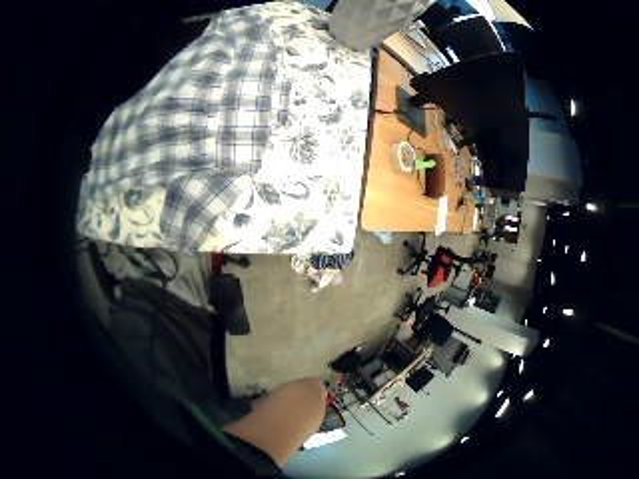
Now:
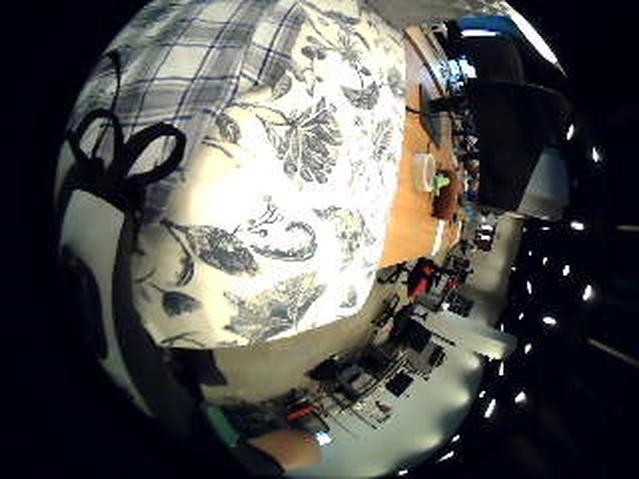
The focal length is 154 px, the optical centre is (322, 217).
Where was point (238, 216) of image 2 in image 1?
[274, 178]
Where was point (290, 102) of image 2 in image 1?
[292, 130]
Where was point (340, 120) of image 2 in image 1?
[318, 133]
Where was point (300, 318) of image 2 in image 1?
[303, 240]
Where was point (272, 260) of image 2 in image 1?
[288, 197]
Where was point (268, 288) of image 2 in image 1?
[286, 215]
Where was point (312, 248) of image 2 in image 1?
[308, 195]
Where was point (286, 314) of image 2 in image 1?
[295, 234]
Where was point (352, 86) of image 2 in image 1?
[323, 113]
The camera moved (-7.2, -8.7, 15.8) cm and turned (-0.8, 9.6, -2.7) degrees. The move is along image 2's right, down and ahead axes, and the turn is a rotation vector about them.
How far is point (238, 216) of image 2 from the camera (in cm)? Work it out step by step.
Match in image 1: (274, 178)
Lens distortion: too large to triangulate
Depth ≈ 11.2 cm
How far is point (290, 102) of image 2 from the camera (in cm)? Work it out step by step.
Match in image 1: (292, 130)
Lens distortion: too large to triangulate
Depth ≈ 11.3 cm
